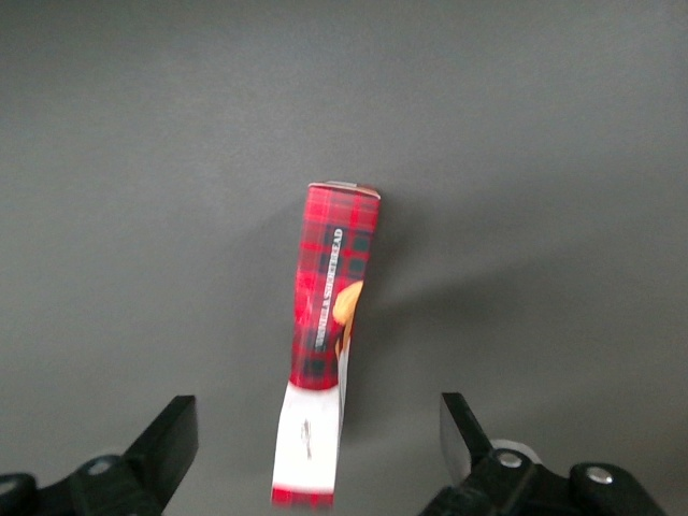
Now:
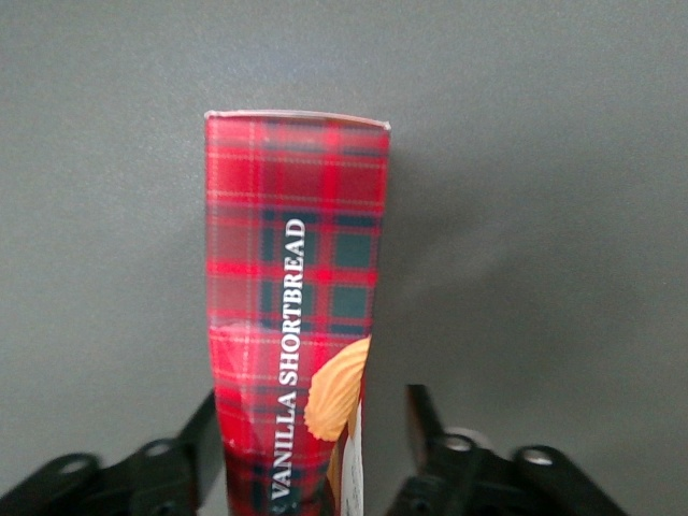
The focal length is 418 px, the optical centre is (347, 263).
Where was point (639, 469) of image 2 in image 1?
[512, 396]
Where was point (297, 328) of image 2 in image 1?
[333, 274]
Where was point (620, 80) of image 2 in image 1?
[513, 168]
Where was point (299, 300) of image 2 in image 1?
[336, 263]
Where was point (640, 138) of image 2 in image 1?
[522, 201]
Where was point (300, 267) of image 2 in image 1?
[338, 248]
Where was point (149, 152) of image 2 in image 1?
[247, 178]
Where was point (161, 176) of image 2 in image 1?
[251, 192]
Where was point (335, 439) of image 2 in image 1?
[343, 321]
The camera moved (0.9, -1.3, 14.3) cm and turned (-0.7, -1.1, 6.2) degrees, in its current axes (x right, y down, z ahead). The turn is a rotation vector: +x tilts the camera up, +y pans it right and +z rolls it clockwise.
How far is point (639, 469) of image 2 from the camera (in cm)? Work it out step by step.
Match in image 1: (512, 396)
Lens distortion: small
With the camera's turn undone = (512, 396) rotated by (0.7, 1.1, -6.2) degrees = (534, 372)
Disparity in x = 534 - 639 = -105 px
Pixels from centre = 534 - 347 = 187 px
Depth = (focal length * move right - pixels from centre * move ahead) / disparity = (418 * 0.9 - 187 * 14.3) / (-105) = (376.2 - 2674.1) / (-105) = -2297.9 / (-105) = 21.9 cm
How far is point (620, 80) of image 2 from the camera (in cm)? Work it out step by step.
Match in image 1: (513, 168)
Lens distortion: small
With the camera's turn undone = (513, 168) rotated by (0.7, 1.1, -6.2) degrees = (511, 144)
Disparity in x = 511 - 620 = -109 px
Pixels from centre = 511 - 347 = 164 px
Depth = (focal length * move right - pixels from centre * move ahead) / disparity = (418 * 0.9 - 164 * 14.3) / (-109) = (376.2 - 2345.2) / (-109) = -1969 / (-109) = 18.1 cm
